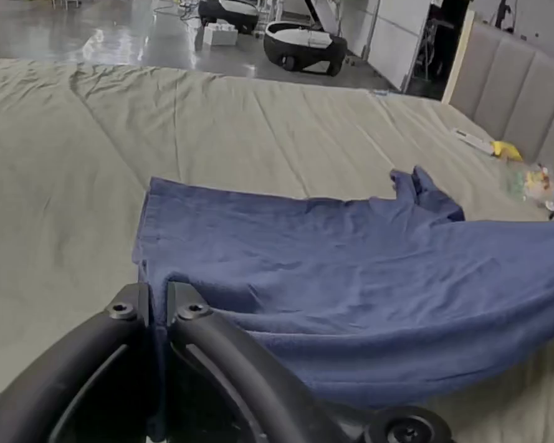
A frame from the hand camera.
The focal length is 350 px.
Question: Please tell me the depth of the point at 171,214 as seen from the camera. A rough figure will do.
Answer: 0.49 m

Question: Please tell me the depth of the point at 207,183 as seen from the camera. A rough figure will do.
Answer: 0.58 m

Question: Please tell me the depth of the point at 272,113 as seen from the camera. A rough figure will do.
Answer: 0.87 m

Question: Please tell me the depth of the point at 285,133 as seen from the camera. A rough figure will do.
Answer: 0.80 m

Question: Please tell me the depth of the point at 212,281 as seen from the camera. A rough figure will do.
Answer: 0.41 m

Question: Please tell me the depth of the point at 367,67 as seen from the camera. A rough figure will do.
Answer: 3.52 m

